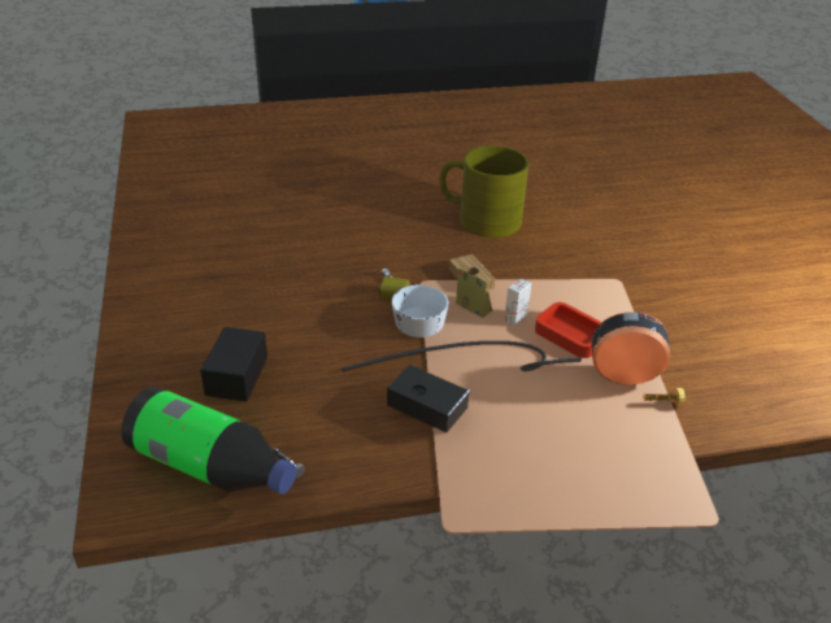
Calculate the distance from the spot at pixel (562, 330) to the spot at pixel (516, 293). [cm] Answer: 7.6
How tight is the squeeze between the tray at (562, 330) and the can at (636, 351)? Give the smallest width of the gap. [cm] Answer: 1.2
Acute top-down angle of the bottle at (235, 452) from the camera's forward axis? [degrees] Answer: 65
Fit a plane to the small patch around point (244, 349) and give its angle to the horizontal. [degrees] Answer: 0
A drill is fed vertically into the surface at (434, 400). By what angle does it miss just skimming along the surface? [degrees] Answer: 89
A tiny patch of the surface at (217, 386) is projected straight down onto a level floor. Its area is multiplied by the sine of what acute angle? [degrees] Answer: 0
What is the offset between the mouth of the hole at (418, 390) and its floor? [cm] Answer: 0.4
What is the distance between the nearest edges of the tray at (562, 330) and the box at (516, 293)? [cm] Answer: 2.0
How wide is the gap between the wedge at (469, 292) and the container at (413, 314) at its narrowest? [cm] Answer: 2.7
